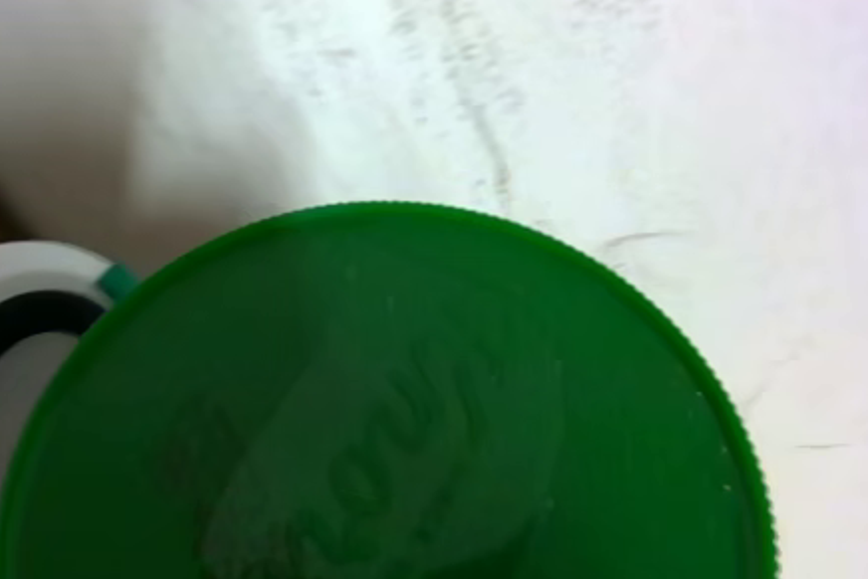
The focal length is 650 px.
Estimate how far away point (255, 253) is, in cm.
7.2
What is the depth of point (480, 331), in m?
0.07
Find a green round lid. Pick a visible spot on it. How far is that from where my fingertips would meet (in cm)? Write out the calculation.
Where the fingertips would meet: at (373, 570), depth ≈ 9.5 cm
Green round lid: at (387, 476), depth ≈ 7.2 cm
Forward = object depth - fingertip depth = 7.2 - 9.5 = -2.3 cm
Right of the fingertips ≈ 0.2 cm
Down from the fingertips ≈ -1.9 cm
Straight-line distance = sqrt(forward^2 + right^2 + down^2) = sqrt((-2.3)^2 + 0.2^2 + (-1.9)^2) = 3.0 cm
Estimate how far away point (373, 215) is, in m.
0.07
